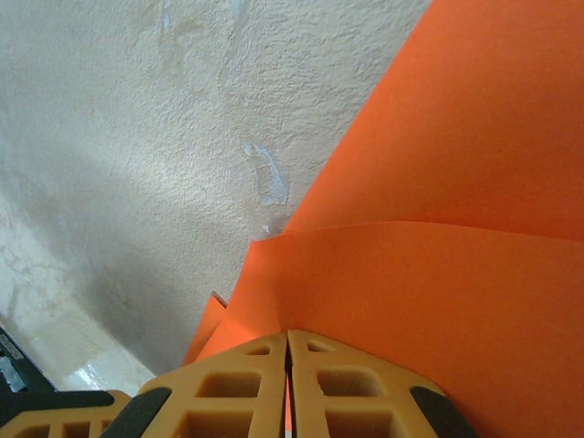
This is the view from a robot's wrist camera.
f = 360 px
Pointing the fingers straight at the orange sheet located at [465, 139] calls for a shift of 2.5 cm right and 5.9 cm up.
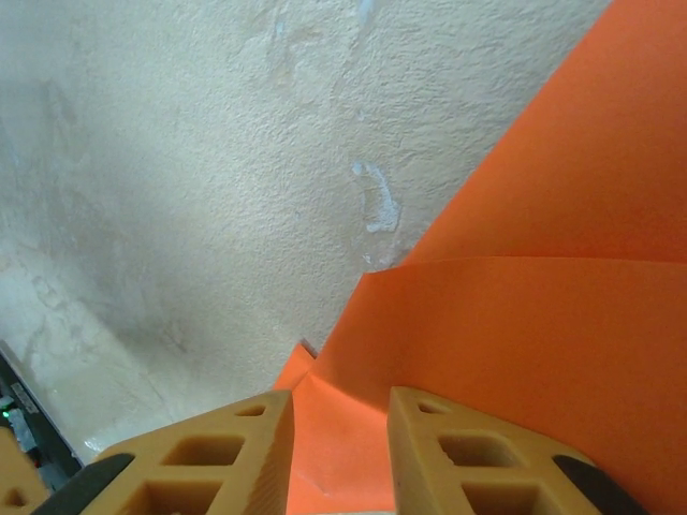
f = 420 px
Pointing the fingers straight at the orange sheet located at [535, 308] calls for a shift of 2.9 cm right and 3.7 cm up.
